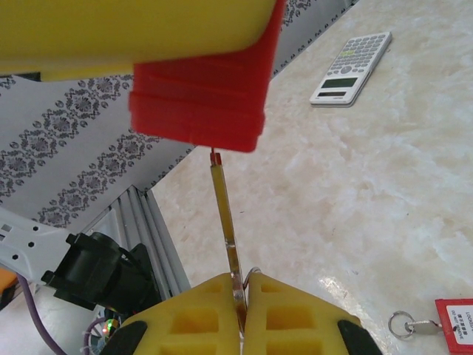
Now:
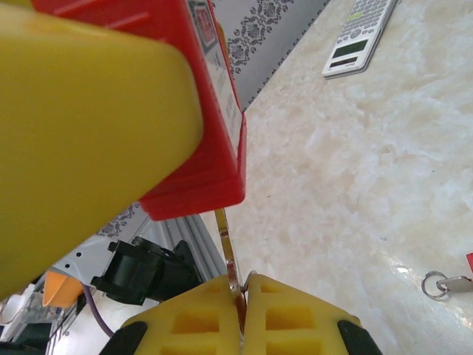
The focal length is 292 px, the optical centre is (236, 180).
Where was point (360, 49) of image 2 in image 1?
[349, 86]
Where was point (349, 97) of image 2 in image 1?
[333, 128]
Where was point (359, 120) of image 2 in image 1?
[341, 152]
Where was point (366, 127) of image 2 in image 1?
[347, 160]
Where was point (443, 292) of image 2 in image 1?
[408, 333]
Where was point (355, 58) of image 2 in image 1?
[344, 92]
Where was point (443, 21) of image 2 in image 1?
[426, 78]
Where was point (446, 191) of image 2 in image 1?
[417, 235]
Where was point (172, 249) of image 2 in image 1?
[129, 251]
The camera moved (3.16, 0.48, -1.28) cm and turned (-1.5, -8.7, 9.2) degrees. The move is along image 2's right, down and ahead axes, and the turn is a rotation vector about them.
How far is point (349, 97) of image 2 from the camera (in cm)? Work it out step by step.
In image 1: (333, 128)
Lens distortion: small
Without the rotation = (333, 128) rotated by (1.5, 8.7, -9.2) degrees = (375, 97)
Shift in x = 375 − 349 = 26 px
Pixels from centre = 375 − 236 = 139 px
Depth = (focal length × move right − pixels from centre × move ahead) / shift = (292 × 3.16 − 139 × (-1.28)) / 26 = (922.72 − (-177.92)) / 26 = 1100.64 / 26 = 42.3 cm
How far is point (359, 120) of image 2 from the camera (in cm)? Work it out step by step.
In image 1: (341, 152)
Lens distortion: small
Without the rotation = (341, 152) rotated by (1.5, 8.7, -9.2) degrees = (388, 121)
Shift in x = 388 − 359 = 29 px
Pixels from centre = 388 − 236 = 152 px
Depth = (focal length × move right − pixels from centre × move ahead) / shift = (292 × 3.16 − 152 × (-1.28)) / 29 = (922.72 − (-194.56)) / 29 = 1117.28 / 29 = 38.5 cm
